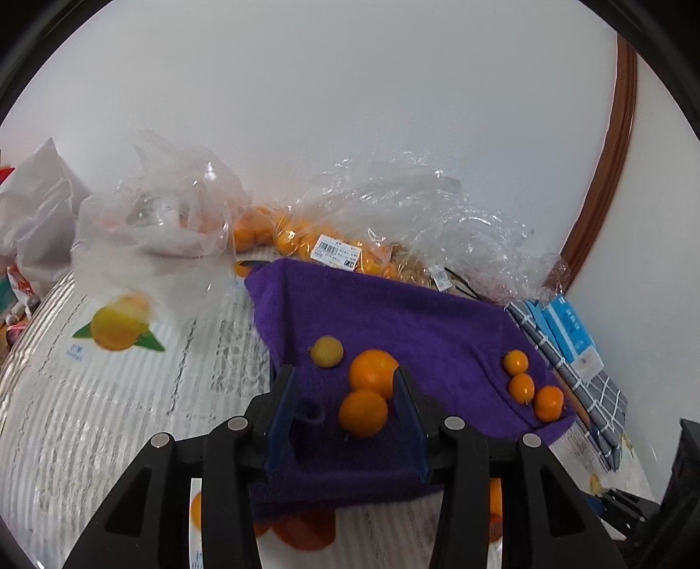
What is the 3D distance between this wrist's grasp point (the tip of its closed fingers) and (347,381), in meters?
0.08

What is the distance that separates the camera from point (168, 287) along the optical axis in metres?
0.22

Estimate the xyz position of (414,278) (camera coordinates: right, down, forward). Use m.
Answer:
(0.094, -0.034, 0.362)

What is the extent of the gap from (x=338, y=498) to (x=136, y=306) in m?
0.21

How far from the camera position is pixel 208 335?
0.20m

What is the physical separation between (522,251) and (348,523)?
0.64m

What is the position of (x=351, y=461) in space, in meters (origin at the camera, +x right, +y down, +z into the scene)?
(0.004, 0.101, 0.151)

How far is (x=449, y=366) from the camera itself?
0.859 feet

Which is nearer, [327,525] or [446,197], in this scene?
[327,525]

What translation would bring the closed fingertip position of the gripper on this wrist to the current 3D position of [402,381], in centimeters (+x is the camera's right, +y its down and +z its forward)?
(2.2, -0.5, -3.1)

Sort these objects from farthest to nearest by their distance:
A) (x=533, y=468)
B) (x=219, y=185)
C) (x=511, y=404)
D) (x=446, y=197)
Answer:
(x=446, y=197) > (x=511, y=404) > (x=219, y=185) > (x=533, y=468)

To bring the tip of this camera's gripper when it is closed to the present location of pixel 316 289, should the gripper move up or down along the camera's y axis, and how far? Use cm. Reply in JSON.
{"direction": "up", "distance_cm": 4.8}

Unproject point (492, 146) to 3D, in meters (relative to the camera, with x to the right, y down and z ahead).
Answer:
(0.268, -0.286, 0.378)

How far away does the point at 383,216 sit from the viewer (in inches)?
15.03

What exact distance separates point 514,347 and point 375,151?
350 mm

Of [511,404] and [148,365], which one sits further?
[511,404]

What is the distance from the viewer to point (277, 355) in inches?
6.36

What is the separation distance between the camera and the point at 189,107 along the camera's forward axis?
10.28 inches

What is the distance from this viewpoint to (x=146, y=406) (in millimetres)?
130

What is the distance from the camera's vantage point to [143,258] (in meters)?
0.23

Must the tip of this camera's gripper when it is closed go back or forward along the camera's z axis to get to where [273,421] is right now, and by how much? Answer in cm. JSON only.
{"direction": "back", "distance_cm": 5.7}

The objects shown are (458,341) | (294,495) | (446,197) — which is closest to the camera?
(294,495)

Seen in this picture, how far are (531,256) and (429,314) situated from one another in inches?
17.04

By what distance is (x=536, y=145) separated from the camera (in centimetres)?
37.7

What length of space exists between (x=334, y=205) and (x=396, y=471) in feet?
1.09

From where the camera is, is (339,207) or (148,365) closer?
(148,365)

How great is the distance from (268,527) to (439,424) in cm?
11.4
